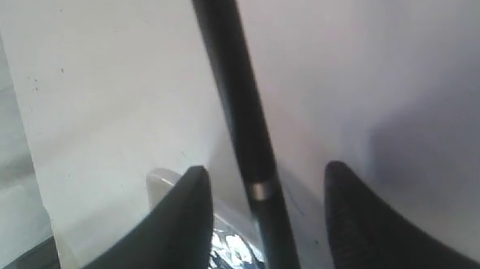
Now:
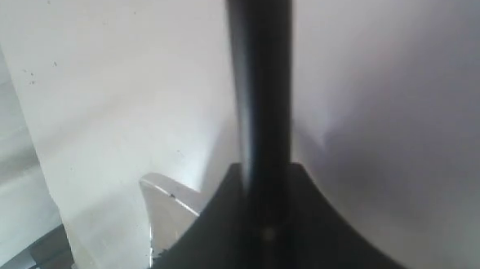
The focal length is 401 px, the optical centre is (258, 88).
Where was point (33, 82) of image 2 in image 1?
[37, 89]
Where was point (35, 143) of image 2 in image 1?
[31, 150]
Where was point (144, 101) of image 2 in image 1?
[153, 106]
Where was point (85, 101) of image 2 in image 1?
[91, 107]
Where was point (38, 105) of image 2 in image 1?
[40, 112]
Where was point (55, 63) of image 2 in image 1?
[62, 70]
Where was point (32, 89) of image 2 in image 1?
[34, 95]
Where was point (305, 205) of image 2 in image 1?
on the gripper
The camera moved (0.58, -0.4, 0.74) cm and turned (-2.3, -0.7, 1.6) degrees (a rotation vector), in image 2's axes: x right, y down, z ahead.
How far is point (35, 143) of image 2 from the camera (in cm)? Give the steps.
In image 1: (31, 150)
Lens distortion: small
With the camera's turn undone = (31, 150) rotated by (2.3, 0.7, -1.6) degrees = (40, 139)
Disparity in x = 40 - 35 = 5 px, too small to triangulate
Estimated depth ≈ 64.9 cm
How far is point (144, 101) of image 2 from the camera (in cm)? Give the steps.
In image 1: (153, 106)
Lens distortion: small
With the camera's turn undone = (153, 106) rotated by (2.3, 0.7, -1.6) degrees = (159, 93)
Disparity in x = 159 - 144 = 15 px
Pixels from centre = 159 - 258 = -99 px
Depth = (focal length × move right - pixels from centre × move ahead) / disparity = (401 × 0.58 - (-99) × 0.74) / 15 = (232.58 - (-73.26)) / 15 = 305.84 / 15 = 20.4 cm
